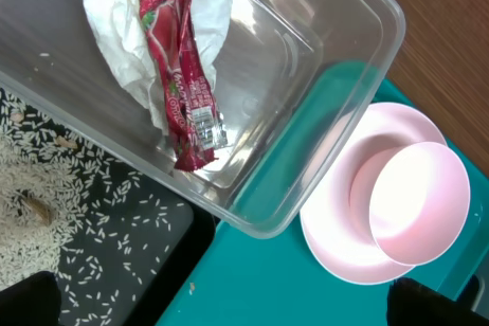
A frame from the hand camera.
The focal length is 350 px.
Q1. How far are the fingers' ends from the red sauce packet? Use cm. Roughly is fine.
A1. 21 cm

